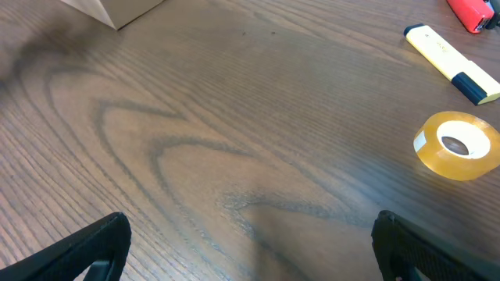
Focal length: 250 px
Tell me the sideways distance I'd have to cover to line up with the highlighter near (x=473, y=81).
21 centimeters right

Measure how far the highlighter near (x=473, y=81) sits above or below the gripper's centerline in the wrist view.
2 centimeters up

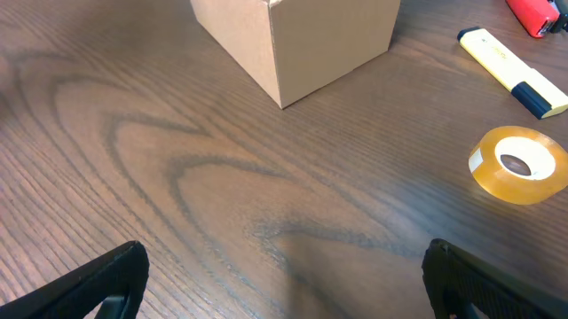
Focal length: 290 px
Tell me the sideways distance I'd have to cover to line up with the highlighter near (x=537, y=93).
21 centimeters right

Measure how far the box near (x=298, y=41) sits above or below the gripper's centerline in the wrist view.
6 centimeters up

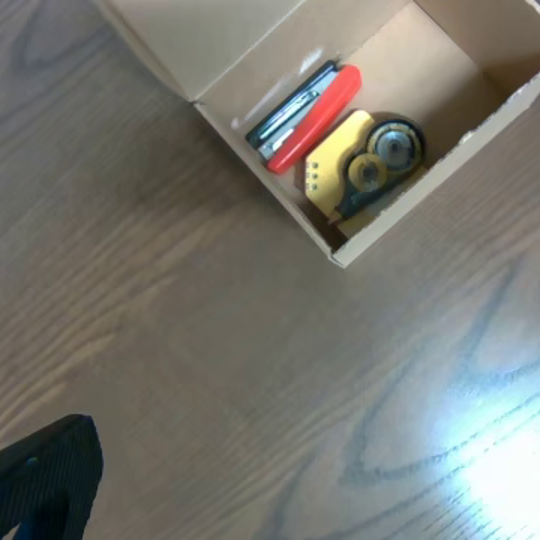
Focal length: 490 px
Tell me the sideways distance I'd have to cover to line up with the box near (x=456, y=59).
11 centimeters right

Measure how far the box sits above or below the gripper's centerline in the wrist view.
5 centimeters up

